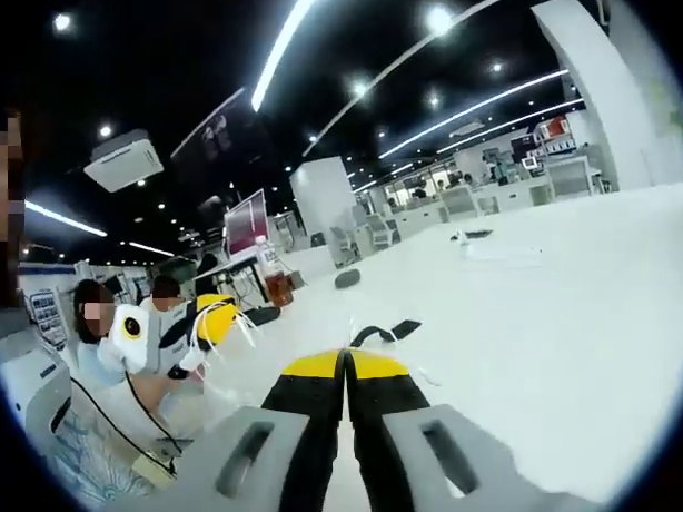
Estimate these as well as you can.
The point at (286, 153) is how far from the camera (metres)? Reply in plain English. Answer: Relative to the camera, the point at (286, 153) sits at a depth of 4.38 meters.
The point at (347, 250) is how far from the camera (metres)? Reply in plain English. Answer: Relative to the camera, the point at (347, 250) sits at a depth of 4.66 meters.
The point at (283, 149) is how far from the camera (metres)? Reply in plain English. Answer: Relative to the camera, the point at (283, 149) sits at a depth of 4.18 meters.
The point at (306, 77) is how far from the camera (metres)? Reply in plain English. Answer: Relative to the camera, the point at (306, 77) sits at a depth of 2.32 meters.
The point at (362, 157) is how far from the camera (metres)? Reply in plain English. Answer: Relative to the camera, the point at (362, 157) sits at a depth of 5.33 meters.
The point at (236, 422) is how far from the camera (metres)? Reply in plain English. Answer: Relative to the camera, the point at (236, 422) sits at a depth of 0.05 meters.
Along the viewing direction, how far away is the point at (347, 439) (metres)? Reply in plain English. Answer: As far as I can tell, the point at (347, 439) is 0.15 meters from the camera.
